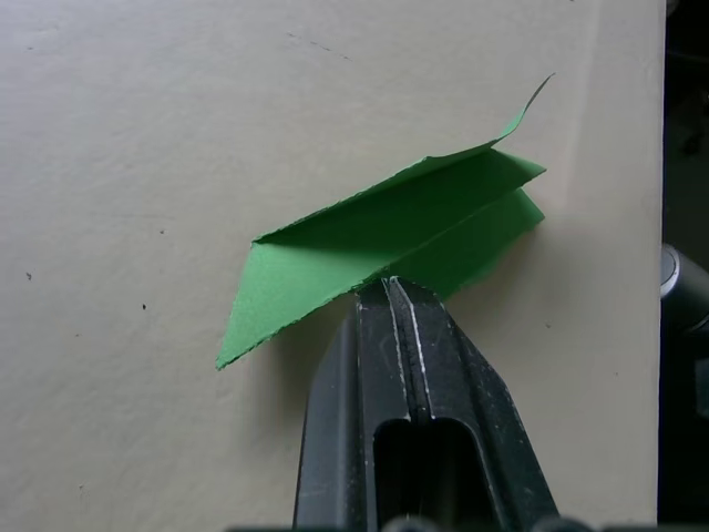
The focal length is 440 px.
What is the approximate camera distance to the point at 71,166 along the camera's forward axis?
0.14 meters

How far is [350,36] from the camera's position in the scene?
0.716ft

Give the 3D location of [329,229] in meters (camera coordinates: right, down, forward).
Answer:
(-0.007, -0.010, 0.124)

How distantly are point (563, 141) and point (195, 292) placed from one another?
7.49 inches

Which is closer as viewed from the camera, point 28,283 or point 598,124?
point 28,283

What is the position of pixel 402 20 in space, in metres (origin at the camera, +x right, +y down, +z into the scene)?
(0.026, -0.132, 0.236)

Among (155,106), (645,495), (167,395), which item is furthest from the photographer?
(155,106)

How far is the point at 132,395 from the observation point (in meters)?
0.11

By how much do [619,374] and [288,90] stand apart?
174 millimetres

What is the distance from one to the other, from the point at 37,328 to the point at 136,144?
0.07 m

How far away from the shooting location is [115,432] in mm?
108

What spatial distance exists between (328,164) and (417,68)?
0.09 m

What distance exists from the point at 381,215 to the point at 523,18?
8.64 inches

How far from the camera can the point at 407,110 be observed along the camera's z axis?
20.1 centimetres

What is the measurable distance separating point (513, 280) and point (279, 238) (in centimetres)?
8.7

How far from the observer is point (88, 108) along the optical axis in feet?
0.51

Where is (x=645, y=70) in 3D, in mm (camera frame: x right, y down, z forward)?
(191, -127, 282)

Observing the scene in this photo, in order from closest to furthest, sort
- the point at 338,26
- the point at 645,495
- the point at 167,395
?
the point at 167,395
the point at 645,495
the point at 338,26

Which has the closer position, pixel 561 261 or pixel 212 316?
pixel 212 316

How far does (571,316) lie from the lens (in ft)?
0.54

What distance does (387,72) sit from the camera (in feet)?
0.69

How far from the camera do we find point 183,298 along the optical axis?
0.422 feet

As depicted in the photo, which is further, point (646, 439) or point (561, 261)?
point (561, 261)
